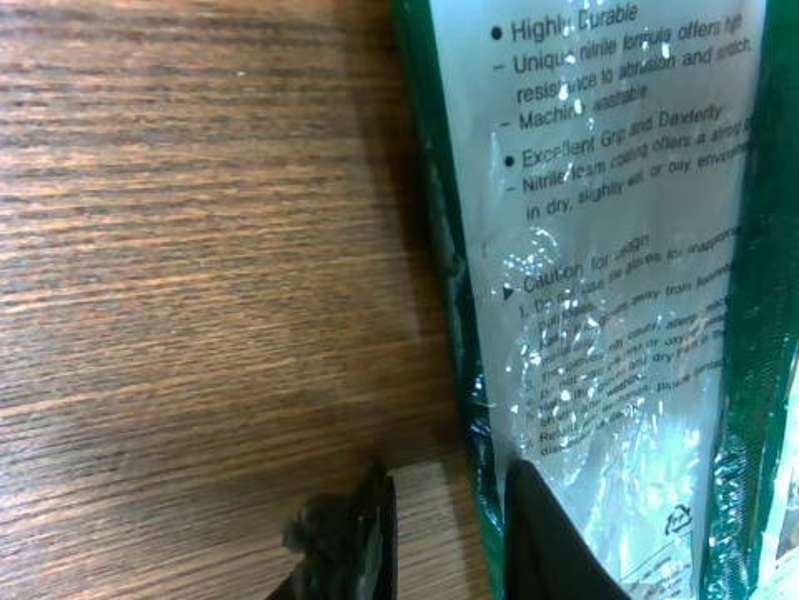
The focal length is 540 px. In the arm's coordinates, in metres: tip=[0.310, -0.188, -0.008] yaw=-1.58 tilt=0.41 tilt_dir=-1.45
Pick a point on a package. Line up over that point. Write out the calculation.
Package: at (640, 127)
Spot straight below the gripper: (436, 471)
Gap right in the picture ≈ 0.028 m
Gap up in the picture ≈ 0.061 m
Picture right, in the arm's axes = (cos(yaw), sin(yaw)) = (cos(-1.58), sin(-1.58)) = (-0.009, -1.000)
Picture up, in the arm's axes = (-sin(yaw), cos(yaw)) = (1.000, -0.009)
Move = gap right × picture right + gap up × picture up = 0.028 × (-0.009, -1.000) + 0.061 × (1.000, -0.009) = (0.061, -0.029) m
Target = tip + move = (0.310, -0.188) + (0.061, -0.029) = (0.371, -0.217) m
Distance to move = √(0.061² + (-0.029)²) = 0.068 m
Lined up before the move (within 0.02 m)? 0.068 ≥ 0.02, so no
